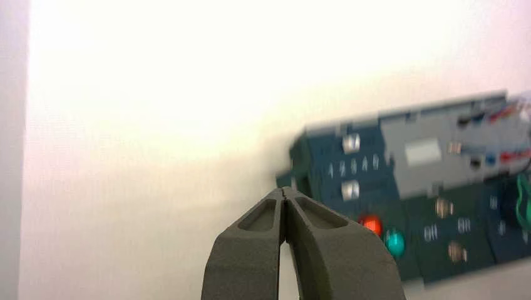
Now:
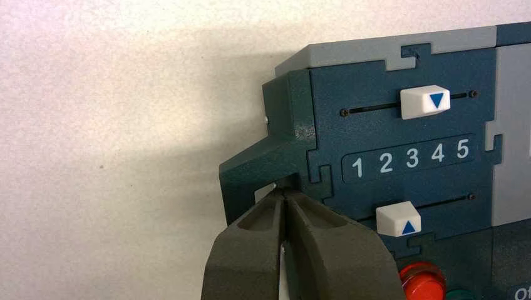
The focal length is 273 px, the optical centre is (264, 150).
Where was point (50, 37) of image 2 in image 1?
[197, 137]
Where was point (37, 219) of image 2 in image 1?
[183, 221]
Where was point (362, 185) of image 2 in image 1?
[334, 180]
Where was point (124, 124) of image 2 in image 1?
[226, 173]
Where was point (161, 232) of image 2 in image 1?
hidden
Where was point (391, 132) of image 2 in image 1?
[342, 159]
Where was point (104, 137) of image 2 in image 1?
[217, 180]
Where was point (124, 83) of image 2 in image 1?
[227, 155]
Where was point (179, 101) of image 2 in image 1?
[251, 162]
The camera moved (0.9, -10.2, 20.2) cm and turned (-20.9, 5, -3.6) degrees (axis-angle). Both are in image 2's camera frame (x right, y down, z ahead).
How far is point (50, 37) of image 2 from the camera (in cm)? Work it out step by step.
Match in image 1: (197, 137)
Lens distortion: small
With the camera's turn undone = (197, 137) rotated by (20.9, -5, 3.6) degrees = (168, 23)
Shift in x = 168 − 50 = 118 px
Pixels from centre = 168 − 264 = -96 px
Depth = (focal length × move right − pixels from centre × move ahead) / shift = (273 × 0.9 − (-96) × 20.2) / 118 = (245.7 − (-1939.2)) / 118 = 2184.9 / 118 = 18.5 cm
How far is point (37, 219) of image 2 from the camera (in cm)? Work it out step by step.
Match in image 1: (183, 221)
Lens distortion: small
With the camera's turn undone = (183, 221) rotated by (20.9, -5, 3.6) degrees = (157, 114)
Shift in x = 157 − 37 = 120 px
Pixels from centre = 157 − 264 = -107 px
Depth = (focal length × move right − pixels from centre × move ahead) / shift = (273 × 0.9 − (-107) × 20.2) / 120 = (245.7 − (-2161.4)) / 120 = 2407.1 / 120 = 20.1 cm
